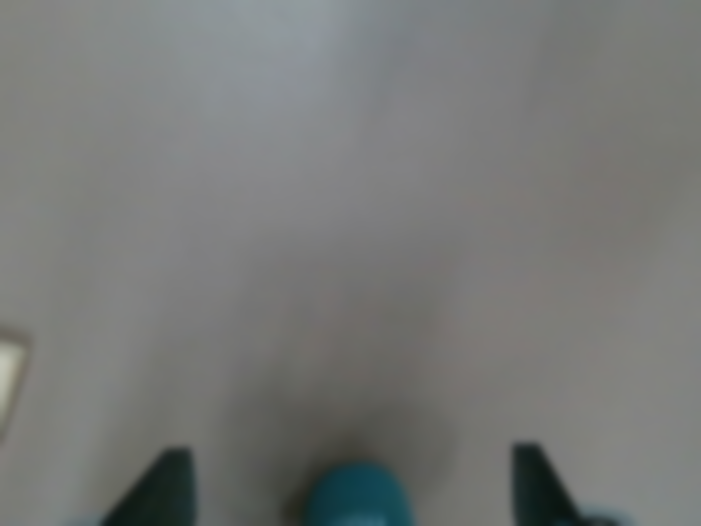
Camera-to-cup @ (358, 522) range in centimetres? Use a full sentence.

The distance between the lens and the cup @ (358, 522) is 30.5 centimetres.

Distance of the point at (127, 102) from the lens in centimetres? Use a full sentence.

In this image, the depth of the point at (127, 102) is roughly 33.1 centimetres.

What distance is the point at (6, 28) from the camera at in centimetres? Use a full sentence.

The distance between the lens and the point at (6, 28) is 31.9 centimetres.

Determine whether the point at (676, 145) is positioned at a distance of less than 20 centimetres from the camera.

No

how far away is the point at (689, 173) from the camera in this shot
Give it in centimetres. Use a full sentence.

The estimated depth of the point at (689, 173) from the camera is 36.6 centimetres.

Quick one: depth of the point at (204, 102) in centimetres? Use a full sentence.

Along the camera's viewing axis, the point at (204, 102) is 33.4 centimetres out.

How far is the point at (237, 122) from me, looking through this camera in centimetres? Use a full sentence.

The range from the camera to the point at (237, 122) is 33.7 centimetres.

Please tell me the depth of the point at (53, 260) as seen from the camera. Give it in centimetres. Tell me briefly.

The depth of the point at (53, 260) is 34.4 centimetres.

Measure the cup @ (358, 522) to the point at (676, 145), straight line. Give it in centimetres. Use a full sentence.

The actual distance between the cup @ (358, 522) and the point at (676, 145) is close to 32.6 centimetres.

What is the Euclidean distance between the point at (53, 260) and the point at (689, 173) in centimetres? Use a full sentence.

From the point at (53, 260) to the point at (689, 173) it is 42.9 centimetres.

